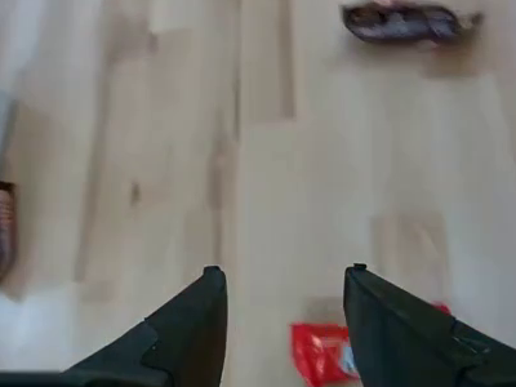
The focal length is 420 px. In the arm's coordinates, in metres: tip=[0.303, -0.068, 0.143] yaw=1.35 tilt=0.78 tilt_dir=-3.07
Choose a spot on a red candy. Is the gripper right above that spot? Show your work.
Red candy: at (327, 354)
Going straight down, the gripper lands at: (337, 335)
Offset right in the picture ~ -0.007 m
Offset up in the picture ~ -0.010 m
Picture right, in the arm's axes = (cos(yaw), sin(yaw)) = (cos(1.35), sin(1.35)) = (0.219, 0.976)
Picture up, in the arm's axes = (-sin(yaw), cos(yaw)) = (-0.976, 0.219)
Move = offset right * picture right + offset up * picture up = -0.007 * (0.219, 0.976) + (-0.010) * (-0.976, 0.219) = (0.008, -0.009) m
Target = tip + move = (0.303, -0.068) + (0.008, -0.009) = (0.311, -0.077) m
Length of the move = sqrt(0.008**2 + (-0.009)**2) = 0.012 m
Lined up (within 0.02 m)? 0.012 < 0.02, so yes
